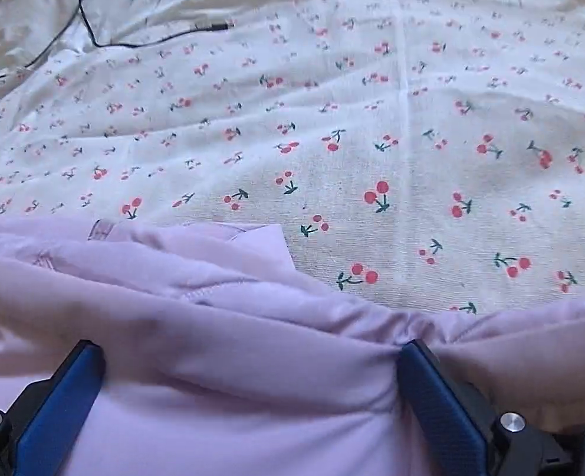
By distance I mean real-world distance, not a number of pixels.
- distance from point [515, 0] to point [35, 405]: 43.2 centimetres.
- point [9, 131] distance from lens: 30.8 centimetres.
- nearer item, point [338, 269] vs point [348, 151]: Point [338, 269].
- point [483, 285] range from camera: 13.9 centimetres.
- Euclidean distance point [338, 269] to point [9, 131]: 39.2 centimetres.
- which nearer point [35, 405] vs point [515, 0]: Point [35, 405].
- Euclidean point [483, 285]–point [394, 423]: 7.5 centimetres.
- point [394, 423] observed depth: 9.5 centimetres.
